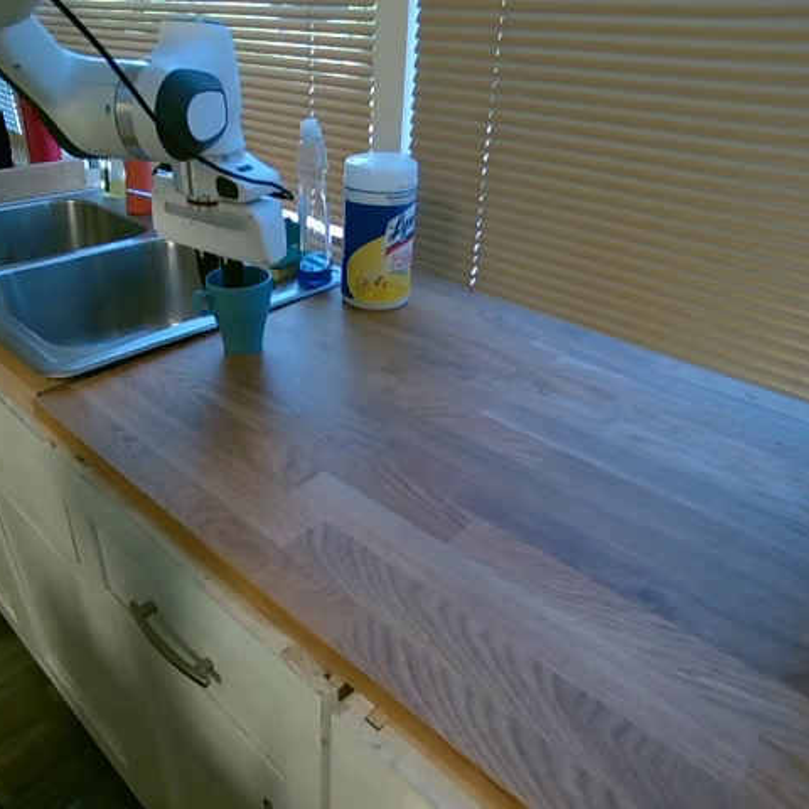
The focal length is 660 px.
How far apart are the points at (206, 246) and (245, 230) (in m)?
0.076
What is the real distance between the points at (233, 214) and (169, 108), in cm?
16.4
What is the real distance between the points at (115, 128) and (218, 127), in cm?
10.1
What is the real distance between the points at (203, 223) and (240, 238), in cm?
6.1
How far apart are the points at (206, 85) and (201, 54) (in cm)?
4.6
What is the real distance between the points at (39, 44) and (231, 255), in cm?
28.6
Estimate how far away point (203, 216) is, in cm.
80.2
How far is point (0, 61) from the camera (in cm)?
57.5
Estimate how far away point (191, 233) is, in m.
0.825
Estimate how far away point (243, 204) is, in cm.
73.7
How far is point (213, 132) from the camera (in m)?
0.671
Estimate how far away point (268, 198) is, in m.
0.756
